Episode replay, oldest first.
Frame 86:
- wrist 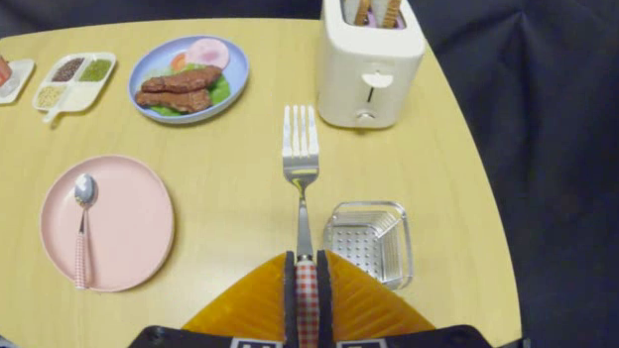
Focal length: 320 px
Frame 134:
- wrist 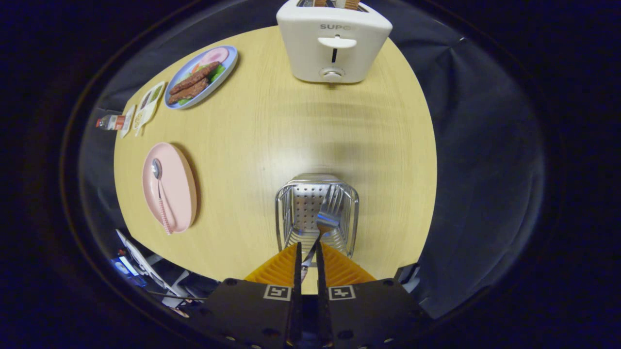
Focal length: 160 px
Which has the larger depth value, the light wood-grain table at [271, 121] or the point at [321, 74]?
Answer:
light wood-grain table at [271, 121]
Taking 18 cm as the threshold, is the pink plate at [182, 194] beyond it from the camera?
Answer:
yes
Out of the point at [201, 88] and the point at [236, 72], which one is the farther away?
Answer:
point at [236, 72]
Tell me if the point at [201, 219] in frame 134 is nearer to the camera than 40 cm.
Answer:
yes
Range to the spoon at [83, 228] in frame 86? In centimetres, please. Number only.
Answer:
33.9
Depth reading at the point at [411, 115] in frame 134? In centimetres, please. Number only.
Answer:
22.9
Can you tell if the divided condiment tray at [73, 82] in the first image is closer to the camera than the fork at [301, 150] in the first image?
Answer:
no
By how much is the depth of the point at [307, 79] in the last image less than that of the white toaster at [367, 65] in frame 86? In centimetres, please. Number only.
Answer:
13.9
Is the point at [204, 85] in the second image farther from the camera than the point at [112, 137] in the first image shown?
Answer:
no
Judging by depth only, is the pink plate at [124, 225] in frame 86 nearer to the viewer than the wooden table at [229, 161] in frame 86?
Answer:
yes
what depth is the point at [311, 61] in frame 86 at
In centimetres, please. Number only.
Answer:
53.8
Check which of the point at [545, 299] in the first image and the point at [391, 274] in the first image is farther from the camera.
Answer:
point at [545, 299] in the first image
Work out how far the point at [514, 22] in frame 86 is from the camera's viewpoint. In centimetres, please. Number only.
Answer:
66.2
